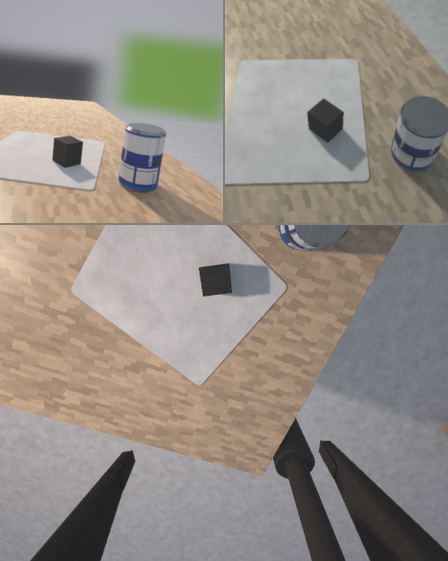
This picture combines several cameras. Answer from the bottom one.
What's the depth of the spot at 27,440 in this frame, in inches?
65.8 in
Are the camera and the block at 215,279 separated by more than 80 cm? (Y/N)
N
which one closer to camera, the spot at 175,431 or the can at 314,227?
The can at 314,227
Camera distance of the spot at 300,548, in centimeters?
216.2 cm
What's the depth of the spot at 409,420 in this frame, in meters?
1.616 m
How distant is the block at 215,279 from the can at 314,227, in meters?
0.149 m
